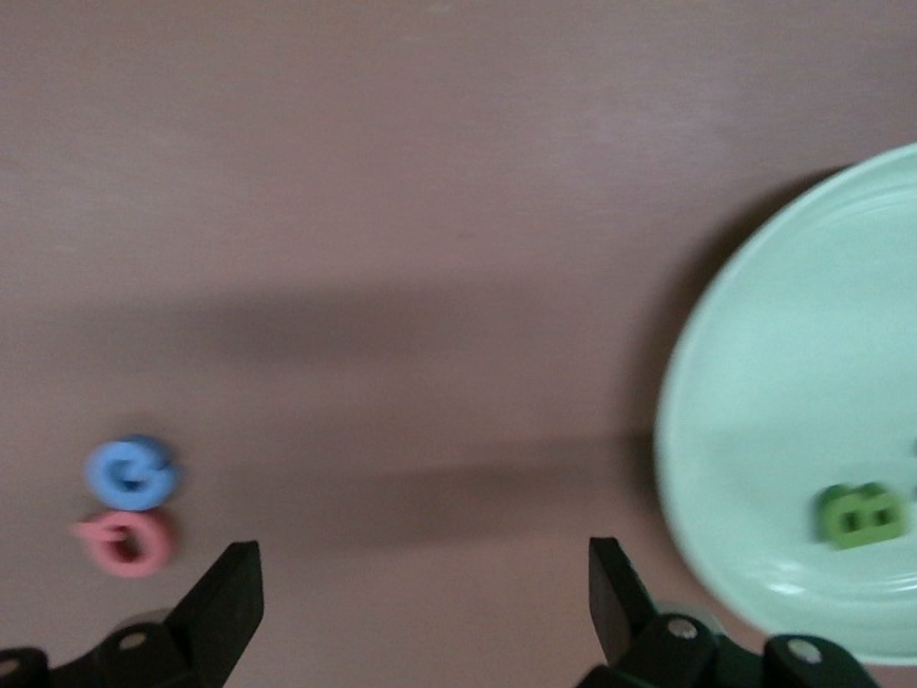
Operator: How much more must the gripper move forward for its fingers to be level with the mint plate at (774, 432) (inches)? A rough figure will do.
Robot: That'd be 2 inches.
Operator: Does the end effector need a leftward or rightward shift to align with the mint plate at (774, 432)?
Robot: That's right.
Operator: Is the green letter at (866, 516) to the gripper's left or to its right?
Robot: It's right for the green letter at (866, 516).
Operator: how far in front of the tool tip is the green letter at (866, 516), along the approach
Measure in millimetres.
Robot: Estimated 55 millimetres.
